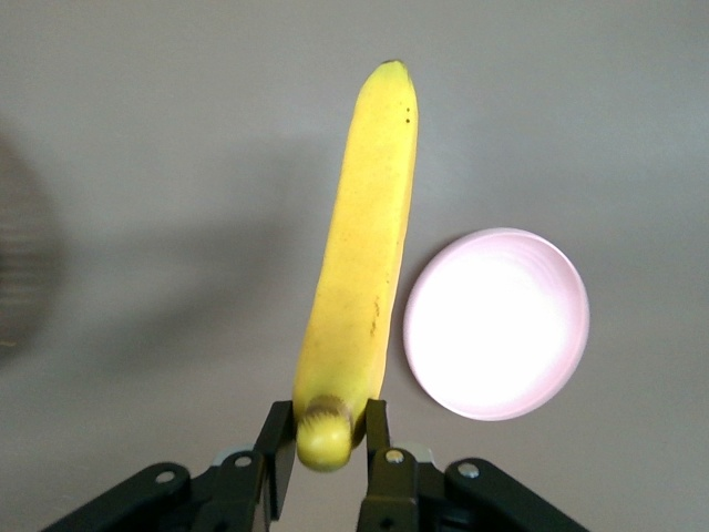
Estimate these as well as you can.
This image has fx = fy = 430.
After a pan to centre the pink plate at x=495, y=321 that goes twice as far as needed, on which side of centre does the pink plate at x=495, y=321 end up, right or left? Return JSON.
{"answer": "left"}
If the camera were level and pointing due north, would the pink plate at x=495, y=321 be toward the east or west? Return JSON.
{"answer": "east"}
